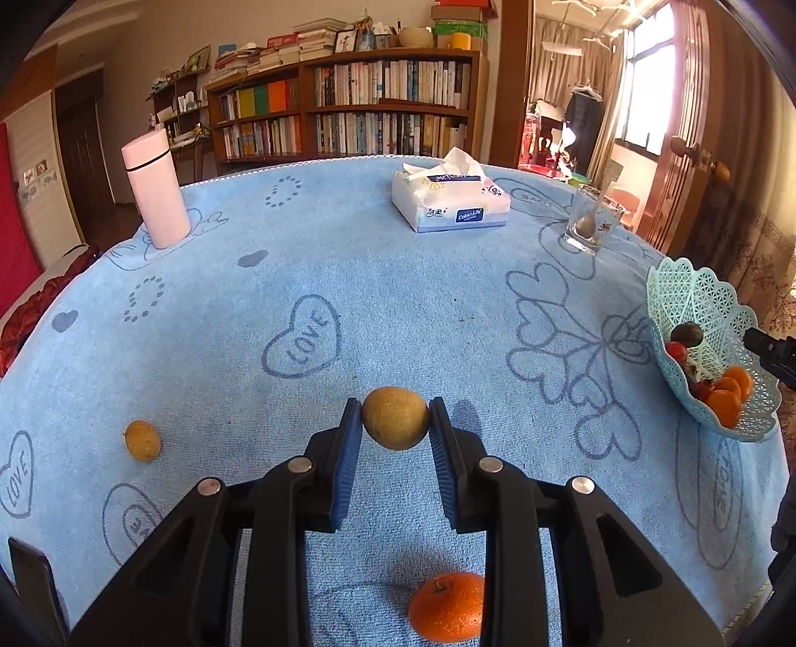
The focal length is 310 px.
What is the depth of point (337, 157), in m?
1.303
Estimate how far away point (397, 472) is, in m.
0.155
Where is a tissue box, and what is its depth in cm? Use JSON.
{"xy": [449, 205], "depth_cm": 31.1}
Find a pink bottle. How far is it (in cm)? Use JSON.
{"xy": [155, 188], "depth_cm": 26.3}
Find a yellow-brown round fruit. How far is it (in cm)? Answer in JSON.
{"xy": [396, 417], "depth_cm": 11.0}
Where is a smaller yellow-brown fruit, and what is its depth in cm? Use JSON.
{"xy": [142, 441], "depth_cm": 13.0}
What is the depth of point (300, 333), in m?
0.222
